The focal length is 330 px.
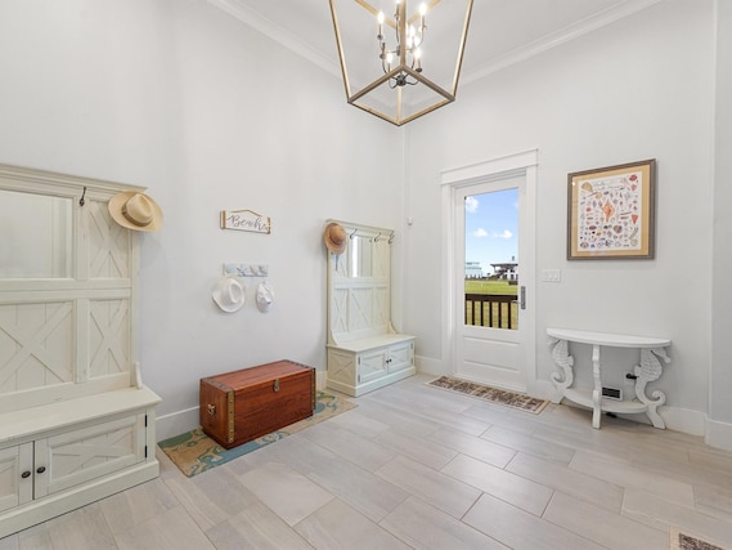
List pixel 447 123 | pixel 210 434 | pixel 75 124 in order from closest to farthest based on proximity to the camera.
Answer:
pixel 75 124
pixel 210 434
pixel 447 123

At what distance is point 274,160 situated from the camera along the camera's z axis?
327 centimetres

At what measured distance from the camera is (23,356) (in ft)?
6.53

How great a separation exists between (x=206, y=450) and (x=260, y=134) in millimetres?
2677

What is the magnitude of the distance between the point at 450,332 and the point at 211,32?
12.6 feet

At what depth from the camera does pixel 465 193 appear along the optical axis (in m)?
4.10

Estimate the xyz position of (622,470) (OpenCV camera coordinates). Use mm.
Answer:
(1663, 1269, 2135)

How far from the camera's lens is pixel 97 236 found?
223 cm

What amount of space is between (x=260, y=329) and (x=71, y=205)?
164 centimetres

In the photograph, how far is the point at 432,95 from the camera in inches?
171

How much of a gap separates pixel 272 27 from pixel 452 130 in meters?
2.22

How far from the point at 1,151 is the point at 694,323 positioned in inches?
193

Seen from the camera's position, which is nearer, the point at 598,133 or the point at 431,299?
the point at 598,133

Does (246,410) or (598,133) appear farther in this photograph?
(598,133)

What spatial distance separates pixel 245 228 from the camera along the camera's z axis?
119 inches

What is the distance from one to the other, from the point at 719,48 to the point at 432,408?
3.61 meters

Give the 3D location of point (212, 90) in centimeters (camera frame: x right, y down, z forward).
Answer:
(-128, -154, 283)

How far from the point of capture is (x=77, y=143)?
2.22 m

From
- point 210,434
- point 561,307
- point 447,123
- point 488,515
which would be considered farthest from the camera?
point 447,123

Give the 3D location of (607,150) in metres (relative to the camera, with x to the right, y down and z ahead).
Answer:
(2.21, -1.14, 3.01)

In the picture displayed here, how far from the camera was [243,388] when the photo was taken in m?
2.52

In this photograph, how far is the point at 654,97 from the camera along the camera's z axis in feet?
9.12
